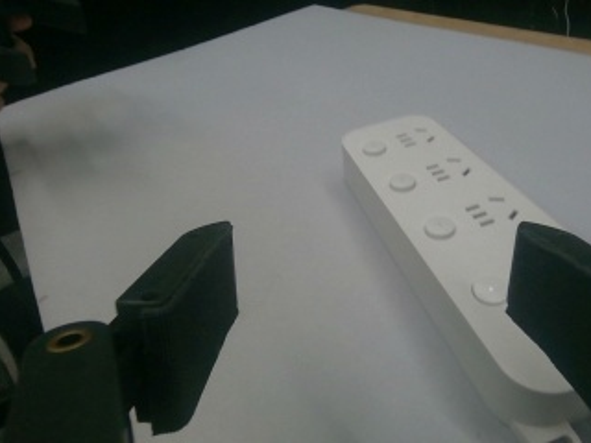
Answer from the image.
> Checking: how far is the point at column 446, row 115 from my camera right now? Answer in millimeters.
336
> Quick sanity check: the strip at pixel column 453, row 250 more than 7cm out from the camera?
Yes.
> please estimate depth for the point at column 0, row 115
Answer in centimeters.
50.3
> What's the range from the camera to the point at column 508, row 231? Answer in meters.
0.179
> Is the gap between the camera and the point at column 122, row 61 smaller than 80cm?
Yes.
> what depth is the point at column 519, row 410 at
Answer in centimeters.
13.4
